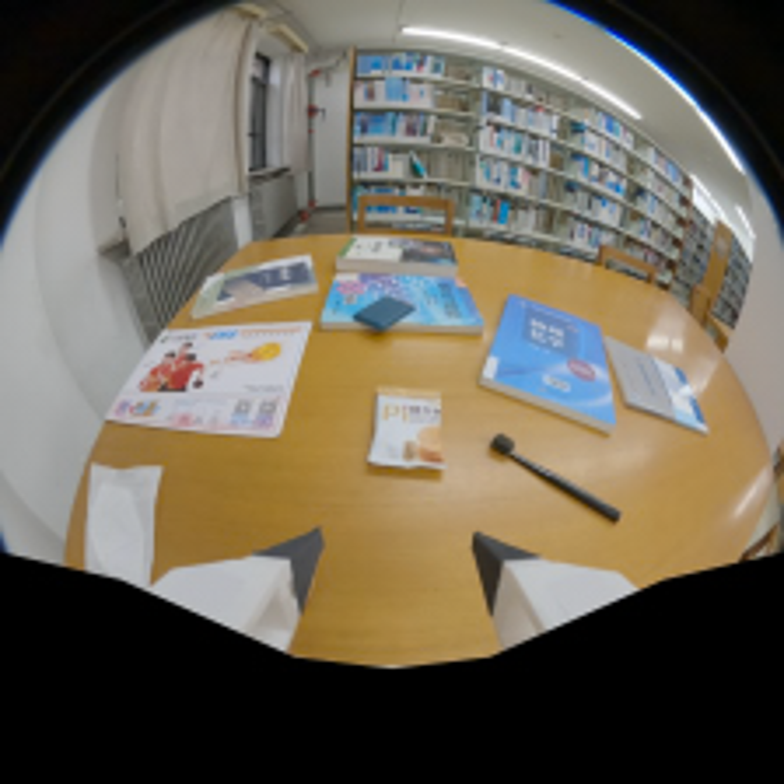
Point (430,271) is 18mm above the table.
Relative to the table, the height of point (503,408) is 0mm.
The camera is 267mm above the table.
